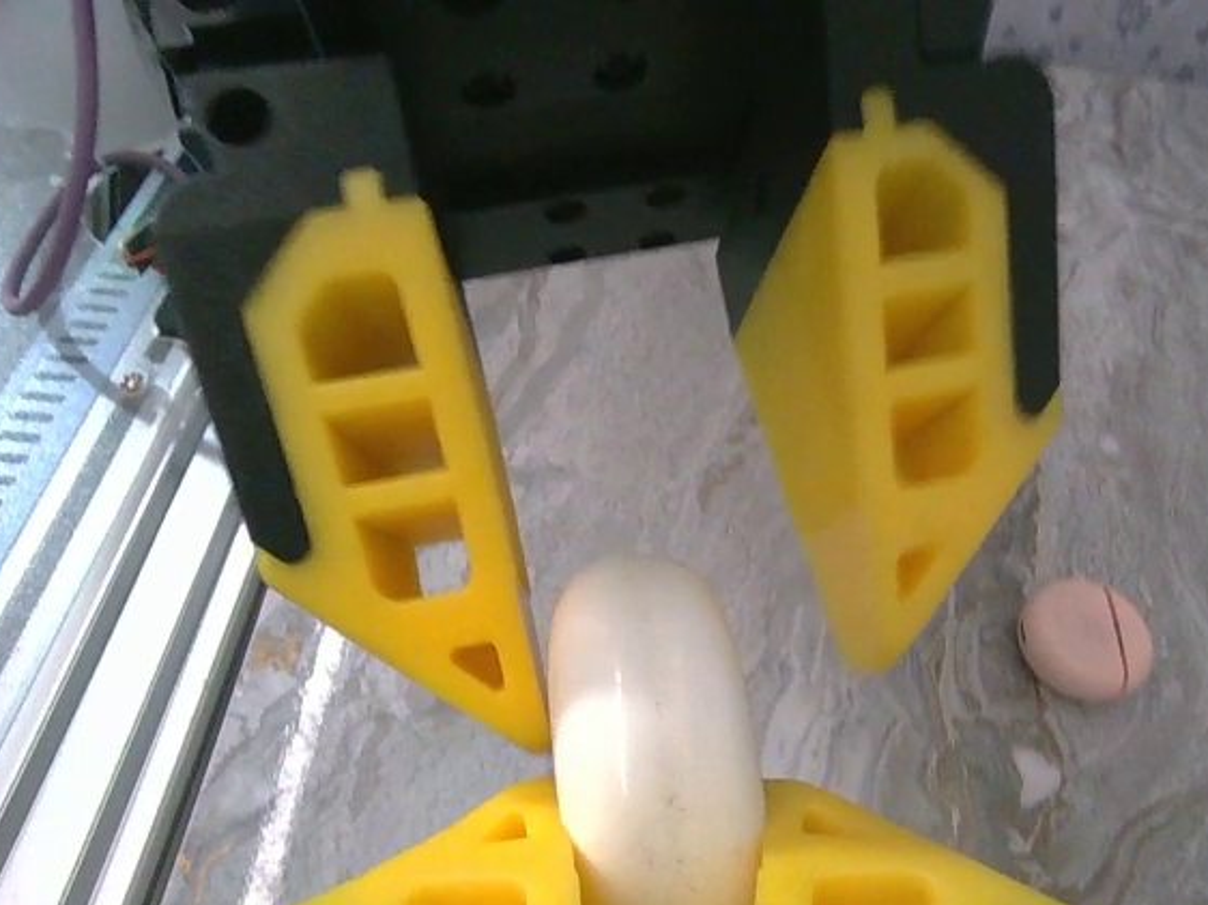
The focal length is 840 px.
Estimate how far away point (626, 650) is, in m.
0.081
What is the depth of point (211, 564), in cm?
32.1
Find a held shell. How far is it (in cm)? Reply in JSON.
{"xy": [652, 796], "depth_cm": 7.2}
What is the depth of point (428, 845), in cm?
7.8
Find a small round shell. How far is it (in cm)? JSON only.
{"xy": [1086, 639], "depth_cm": 31.7}
